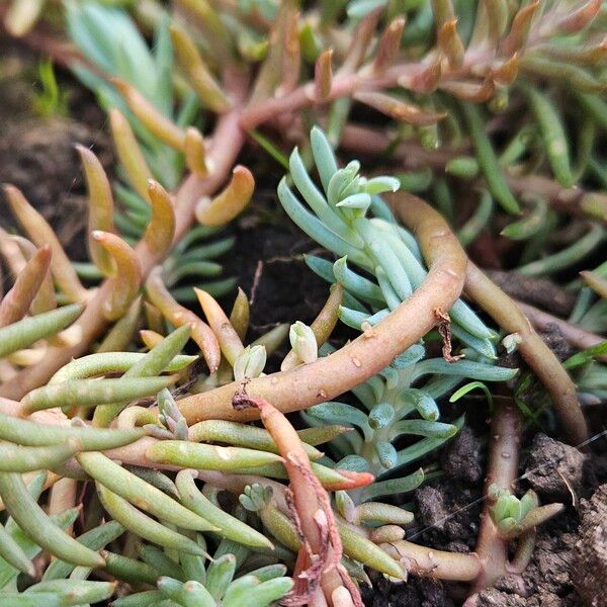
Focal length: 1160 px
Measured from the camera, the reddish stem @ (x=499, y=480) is 0.177 m away.
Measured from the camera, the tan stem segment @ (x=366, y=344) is 0.164 m away.
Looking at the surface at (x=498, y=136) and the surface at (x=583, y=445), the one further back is the surface at (x=498, y=136).
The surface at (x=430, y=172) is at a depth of 0.209 m.
